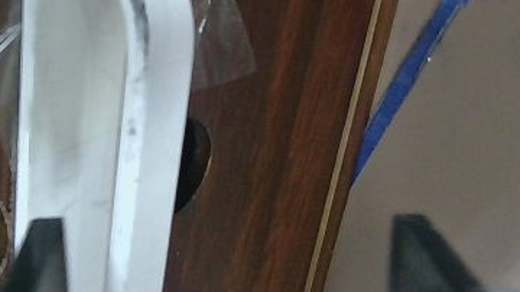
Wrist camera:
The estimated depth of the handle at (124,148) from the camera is 0.140 m.
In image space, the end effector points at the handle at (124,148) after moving up.
